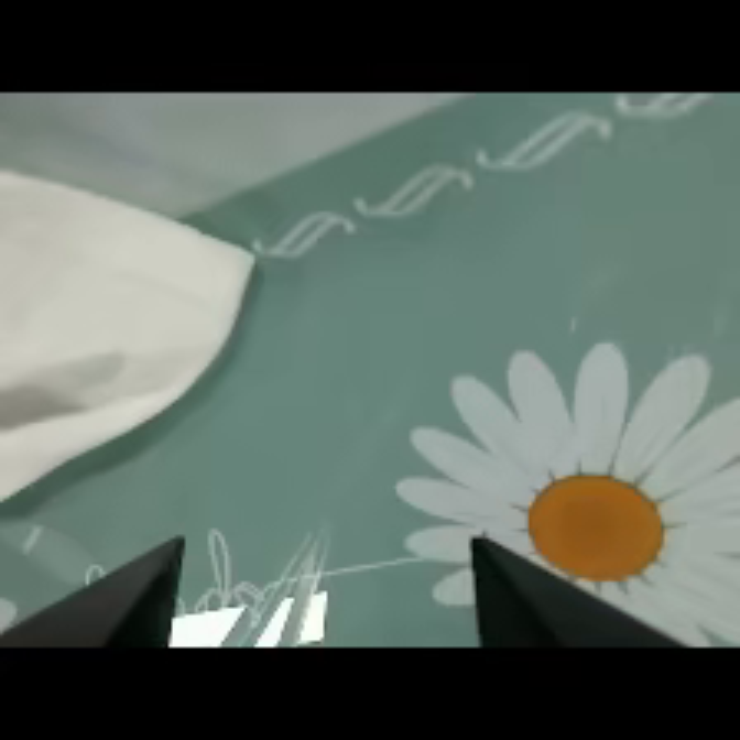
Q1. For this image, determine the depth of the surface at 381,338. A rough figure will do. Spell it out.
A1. ten inches

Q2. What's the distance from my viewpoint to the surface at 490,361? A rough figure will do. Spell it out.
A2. nine inches

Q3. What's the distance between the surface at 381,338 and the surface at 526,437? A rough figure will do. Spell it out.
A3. two inches

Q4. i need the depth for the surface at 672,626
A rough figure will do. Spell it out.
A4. ten inches

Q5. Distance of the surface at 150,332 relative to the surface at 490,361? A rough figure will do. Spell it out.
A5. five inches

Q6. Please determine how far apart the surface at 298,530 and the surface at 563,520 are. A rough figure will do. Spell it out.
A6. four inches

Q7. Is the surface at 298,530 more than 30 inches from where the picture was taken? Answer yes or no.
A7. no

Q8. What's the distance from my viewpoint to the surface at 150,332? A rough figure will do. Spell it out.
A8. eleven inches

